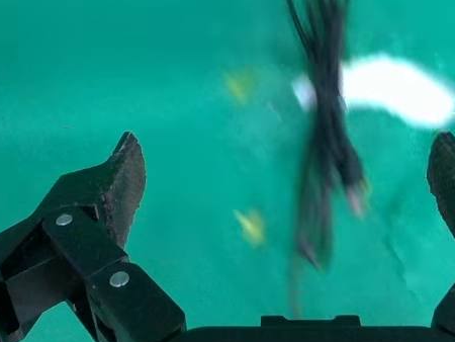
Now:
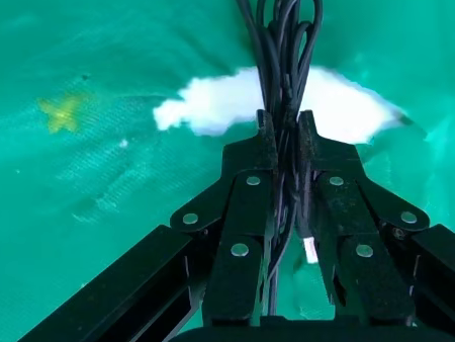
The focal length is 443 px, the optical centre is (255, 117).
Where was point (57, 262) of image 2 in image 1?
[223, 198]
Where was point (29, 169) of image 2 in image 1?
[210, 127]
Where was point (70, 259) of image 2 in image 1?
[232, 197]
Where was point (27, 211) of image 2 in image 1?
[206, 158]
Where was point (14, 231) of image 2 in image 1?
[196, 172]
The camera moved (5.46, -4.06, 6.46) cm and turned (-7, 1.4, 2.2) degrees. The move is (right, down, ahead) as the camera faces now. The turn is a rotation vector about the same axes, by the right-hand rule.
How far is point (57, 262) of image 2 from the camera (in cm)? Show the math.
Match in image 1: (223, 198)
Lens distortion: small
Without the rotation = (223, 198) rotated by (7, -1.4, -2.2) degrees = (215, 144)
Parallax in x = 215 - 57 = 158 px
Pixels from centre = 215 - 255 = -40 px
Depth = (focal length * move right - pixels from centre * move ahead) / parallax = (443 * 5.46 - (-40) * 6.46) / 158 = (2418.78 - (-258.4)) / 158 = 2677.18 / 158 = 16.9 cm
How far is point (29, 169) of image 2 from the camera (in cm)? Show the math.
Match in image 1: (210, 127)
Lens distortion: small
Without the rotation = (210, 127) rotated by (7, -1.4, -2.2) degrees = (198, 75)
Parallax in x = 198 - 29 = 169 px
Pixels from centre = 198 - 255 = -57 px
Depth = (focal length * move right - pixels from centre * move ahead) / parallax = (443 * 5.46 - (-57) * 6.46) / 169 = (2418.78 - (-368.22)) / 169 = 2787 / 169 = 16.5 cm
